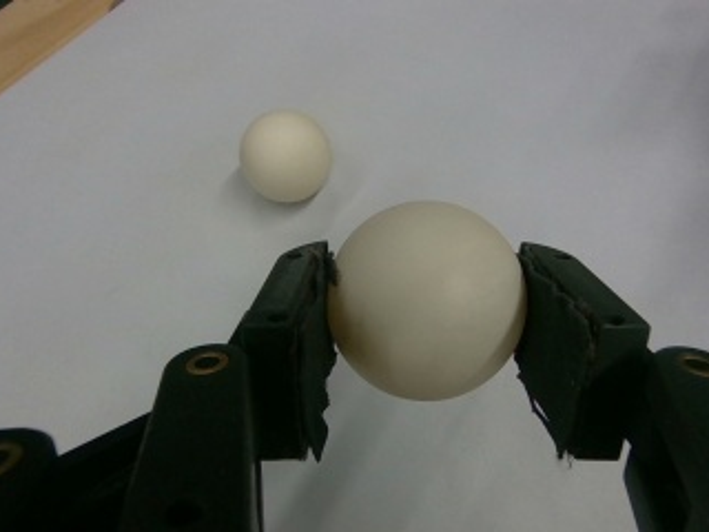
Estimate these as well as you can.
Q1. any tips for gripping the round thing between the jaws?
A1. Grip it evenly around its middle

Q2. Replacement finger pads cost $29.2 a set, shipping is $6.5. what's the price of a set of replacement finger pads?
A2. $29.2 a set

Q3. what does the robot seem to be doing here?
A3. It seems to be picking up or holding a ball with its gripper.

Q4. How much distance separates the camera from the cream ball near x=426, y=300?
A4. 7.3 centimeters from the camera.

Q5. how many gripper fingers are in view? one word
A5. Two

